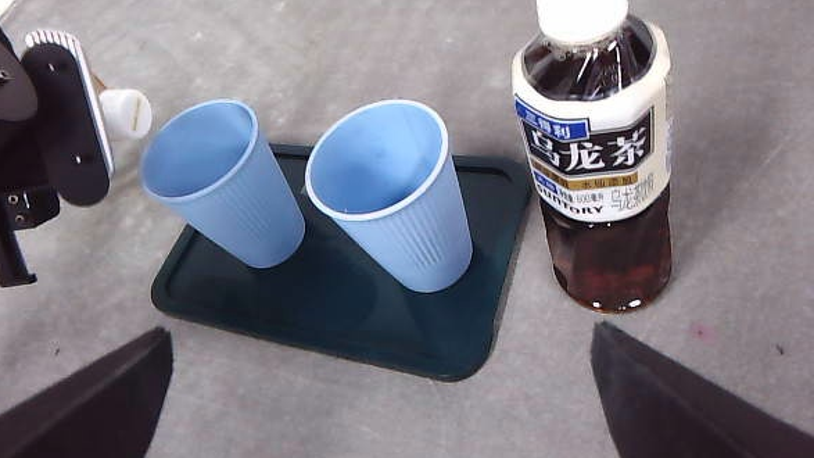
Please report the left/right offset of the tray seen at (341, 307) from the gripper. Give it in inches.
Left 1.1 inches.
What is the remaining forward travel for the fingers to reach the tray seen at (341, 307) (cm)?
26.2 centimeters.
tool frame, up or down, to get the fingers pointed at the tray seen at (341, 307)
Down.
